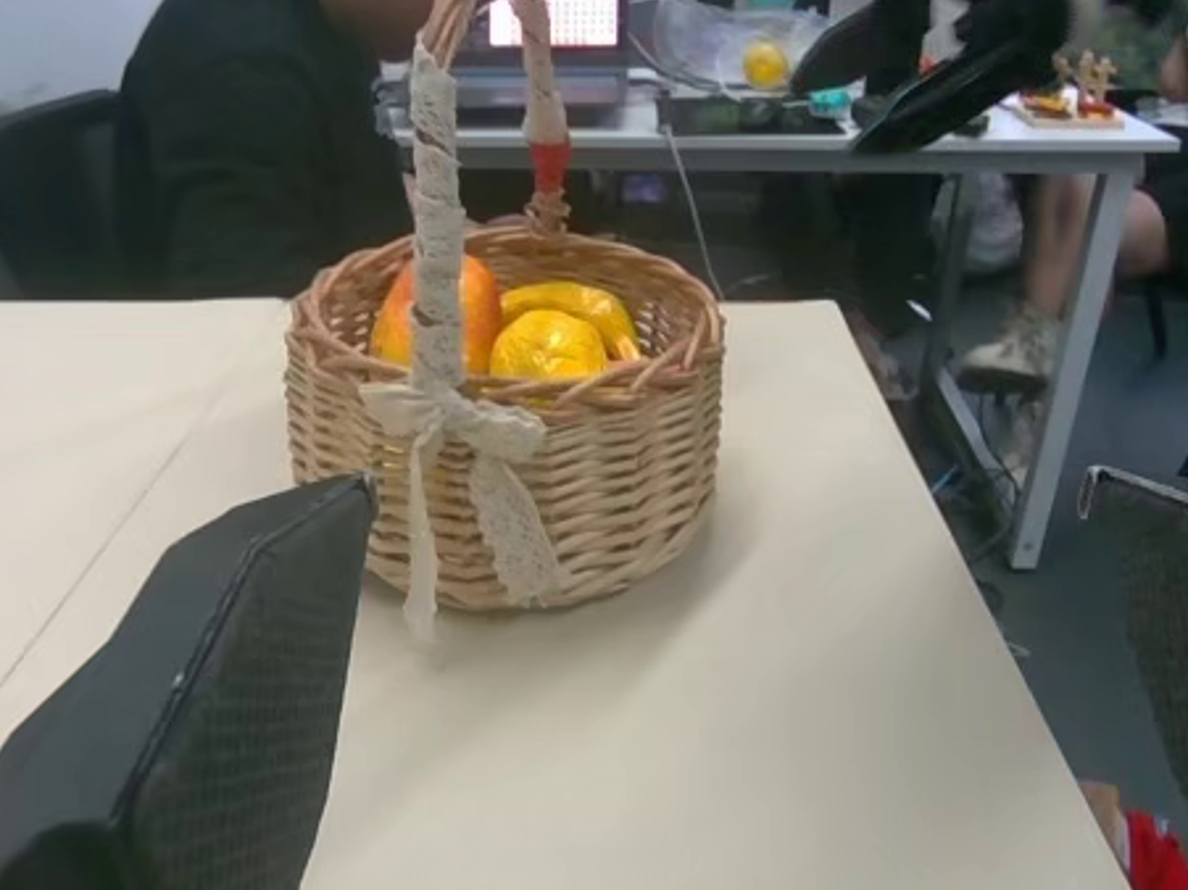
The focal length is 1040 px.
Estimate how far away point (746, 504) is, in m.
0.483
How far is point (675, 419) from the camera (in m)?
0.405
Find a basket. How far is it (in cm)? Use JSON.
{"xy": [528, 493], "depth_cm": 37.7}
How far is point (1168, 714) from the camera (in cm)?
8.8
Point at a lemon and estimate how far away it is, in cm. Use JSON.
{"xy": [541, 346], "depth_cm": 45.1}
